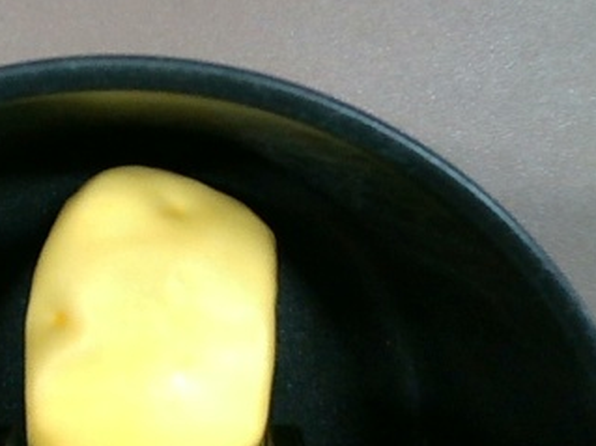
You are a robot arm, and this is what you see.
the spot at 372,183 → the potato at 148,362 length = 2 in
the spot at 333,409 → the spot at 438,273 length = 2 in
the spot at 185,269 → the spot at 335,86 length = 3 in
the spot at 572,411 → the spot at 494,293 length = 1 in
the potato at 148,362 range from camera = 5 in
